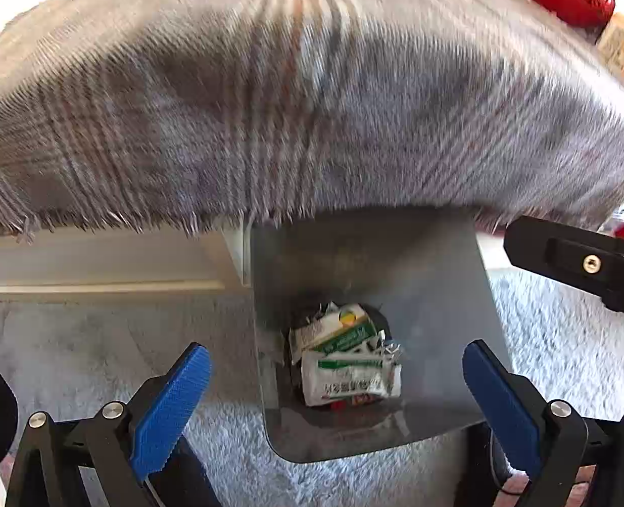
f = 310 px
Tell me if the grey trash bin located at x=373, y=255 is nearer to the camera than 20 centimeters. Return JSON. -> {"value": false}
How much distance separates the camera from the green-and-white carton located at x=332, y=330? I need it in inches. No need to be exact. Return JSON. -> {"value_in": 8}
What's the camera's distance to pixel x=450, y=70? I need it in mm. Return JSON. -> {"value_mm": 123}
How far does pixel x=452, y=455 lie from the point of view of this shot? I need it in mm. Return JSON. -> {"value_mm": 354}
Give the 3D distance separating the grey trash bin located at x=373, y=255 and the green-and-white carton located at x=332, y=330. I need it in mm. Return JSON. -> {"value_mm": 67}
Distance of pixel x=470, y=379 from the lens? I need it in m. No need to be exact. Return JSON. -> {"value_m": 0.10}
